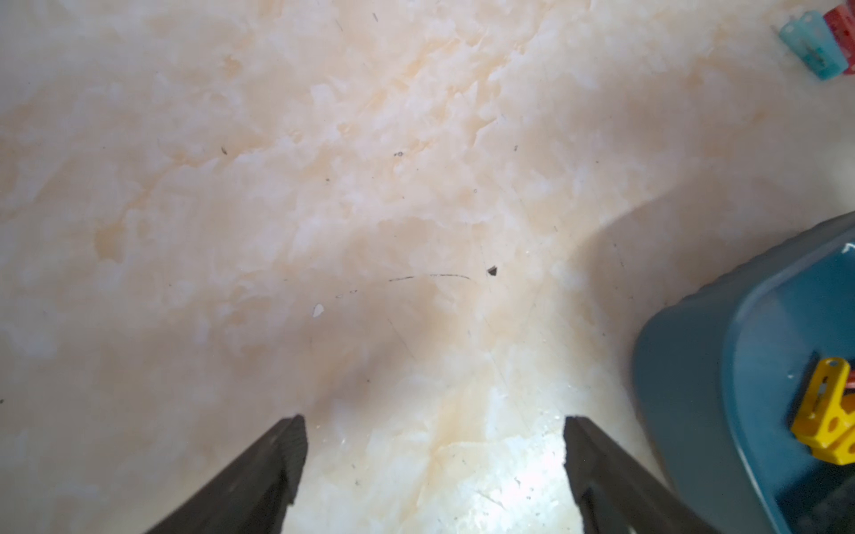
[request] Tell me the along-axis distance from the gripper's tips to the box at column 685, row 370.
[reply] Close to 0.037 m.
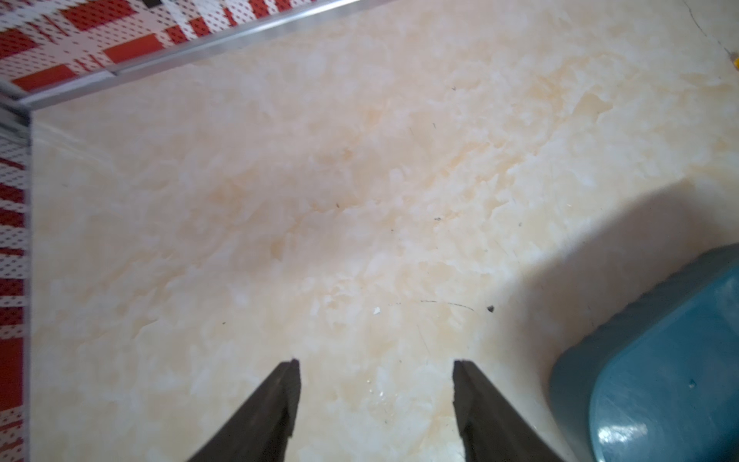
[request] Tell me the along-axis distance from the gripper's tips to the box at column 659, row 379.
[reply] Close to 0.073 m.
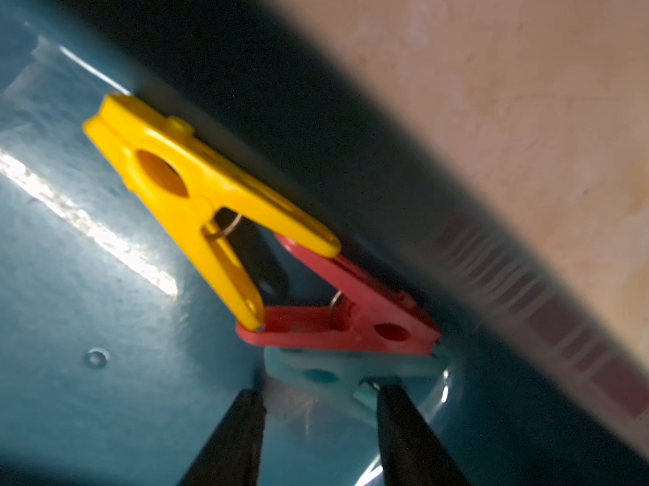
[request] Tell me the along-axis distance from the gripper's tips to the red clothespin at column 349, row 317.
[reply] Close to 0.008 m.
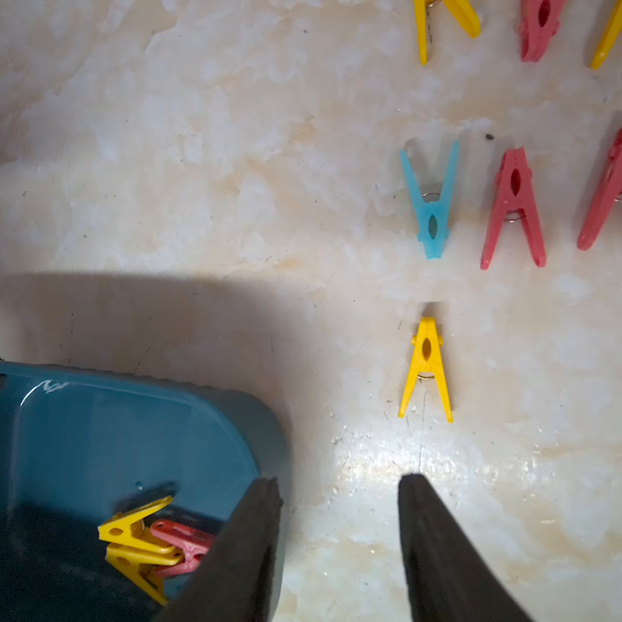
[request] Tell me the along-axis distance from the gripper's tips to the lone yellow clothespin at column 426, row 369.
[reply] Close to 0.094 m.
